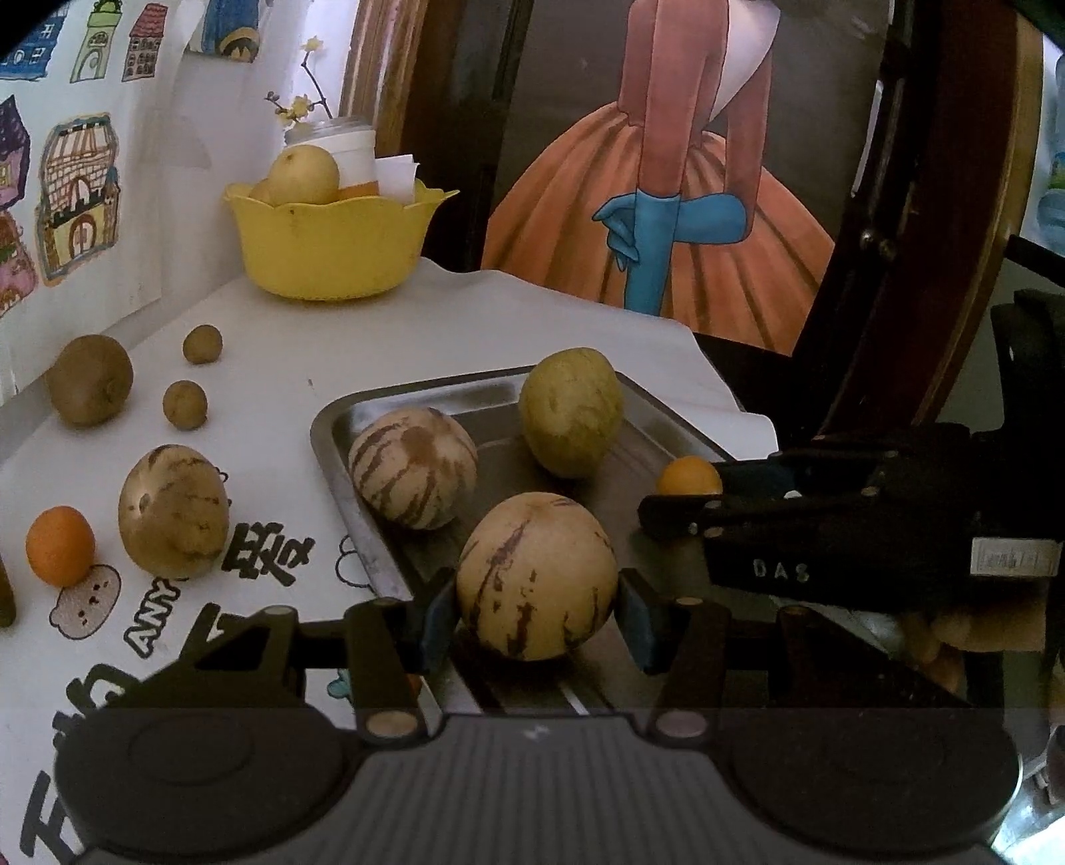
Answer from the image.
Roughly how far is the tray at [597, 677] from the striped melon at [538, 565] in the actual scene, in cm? 6.1 cm
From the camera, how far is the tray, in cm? 16.0 cm
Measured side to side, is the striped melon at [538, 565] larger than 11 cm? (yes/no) no
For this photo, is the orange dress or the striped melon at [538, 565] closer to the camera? the striped melon
